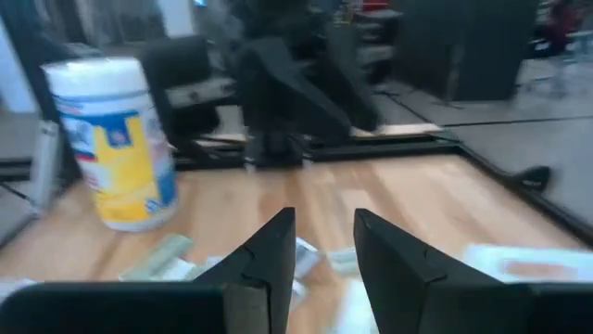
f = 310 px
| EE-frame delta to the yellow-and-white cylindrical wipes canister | left by 22 cm, then up by 3 cm, then forward by 22 cm |
